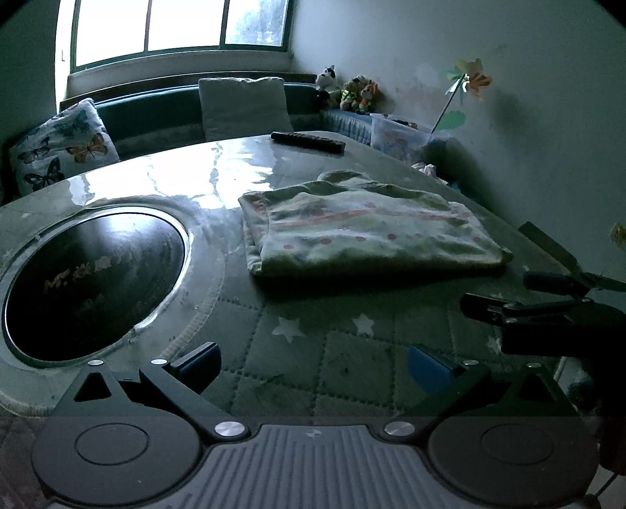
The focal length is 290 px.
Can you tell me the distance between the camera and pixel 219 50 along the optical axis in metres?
1.908

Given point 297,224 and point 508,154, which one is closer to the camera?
point 297,224

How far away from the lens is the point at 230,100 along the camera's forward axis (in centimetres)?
154.7

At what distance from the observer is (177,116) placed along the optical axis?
1.485 meters

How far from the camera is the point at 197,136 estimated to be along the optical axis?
5.342ft

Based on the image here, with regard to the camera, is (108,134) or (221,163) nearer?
(221,163)

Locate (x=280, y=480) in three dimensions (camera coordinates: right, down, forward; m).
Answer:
(-0.007, 0.039, 0.045)

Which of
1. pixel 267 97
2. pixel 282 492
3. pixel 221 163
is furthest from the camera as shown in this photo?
pixel 267 97

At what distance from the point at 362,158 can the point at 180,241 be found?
42.8cm

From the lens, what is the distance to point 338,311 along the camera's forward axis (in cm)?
23.4

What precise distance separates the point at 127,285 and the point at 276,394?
0.169 m

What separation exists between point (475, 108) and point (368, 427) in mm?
1734

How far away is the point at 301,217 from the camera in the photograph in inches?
12.08

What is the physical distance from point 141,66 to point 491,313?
2.710 metres

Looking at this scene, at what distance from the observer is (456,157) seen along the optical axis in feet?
4.759

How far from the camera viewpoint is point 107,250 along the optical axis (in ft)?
0.852

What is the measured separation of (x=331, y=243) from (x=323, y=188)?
4.87 inches

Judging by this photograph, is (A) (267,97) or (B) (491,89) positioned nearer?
(B) (491,89)

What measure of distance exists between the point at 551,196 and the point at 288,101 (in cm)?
180.0

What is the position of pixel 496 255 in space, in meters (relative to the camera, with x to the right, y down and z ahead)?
(0.224, -0.023, 0.312)

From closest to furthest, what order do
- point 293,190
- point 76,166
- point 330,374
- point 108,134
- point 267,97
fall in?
point 330,374 < point 293,190 < point 76,166 < point 108,134 < point 267,97

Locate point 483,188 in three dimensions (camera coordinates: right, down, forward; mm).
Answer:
(930, -477, 1380)

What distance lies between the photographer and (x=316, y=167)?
491 mm
